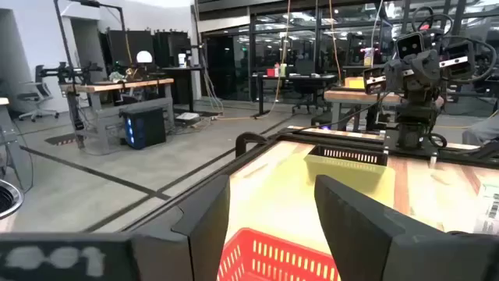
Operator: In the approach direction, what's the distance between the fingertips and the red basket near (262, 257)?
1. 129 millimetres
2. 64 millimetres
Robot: 1
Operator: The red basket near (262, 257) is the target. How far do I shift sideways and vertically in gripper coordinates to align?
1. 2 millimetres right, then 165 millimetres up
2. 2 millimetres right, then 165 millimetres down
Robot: 2
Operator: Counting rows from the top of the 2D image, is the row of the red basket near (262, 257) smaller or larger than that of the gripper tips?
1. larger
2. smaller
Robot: 1
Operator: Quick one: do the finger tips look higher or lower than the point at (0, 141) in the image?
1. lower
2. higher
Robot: 1
